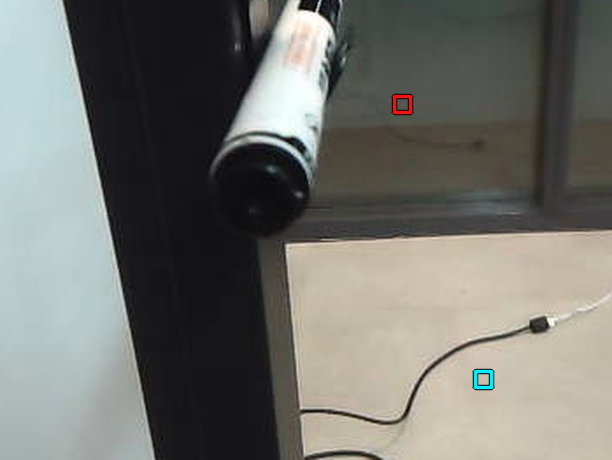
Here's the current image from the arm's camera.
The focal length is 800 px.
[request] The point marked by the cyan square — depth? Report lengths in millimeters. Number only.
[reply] 1419
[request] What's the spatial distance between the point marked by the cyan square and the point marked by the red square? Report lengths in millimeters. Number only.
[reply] 702
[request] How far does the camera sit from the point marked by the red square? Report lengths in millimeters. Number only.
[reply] 1829
